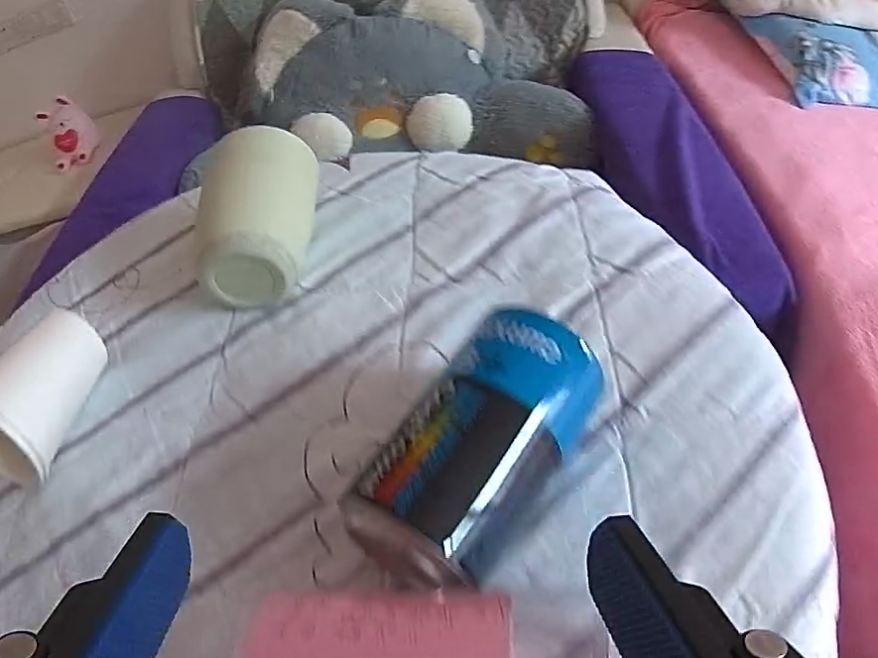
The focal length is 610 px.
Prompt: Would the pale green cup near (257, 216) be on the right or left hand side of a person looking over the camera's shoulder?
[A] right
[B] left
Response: [B]

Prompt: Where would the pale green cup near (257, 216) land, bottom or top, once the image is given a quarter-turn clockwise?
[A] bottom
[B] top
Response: [B]

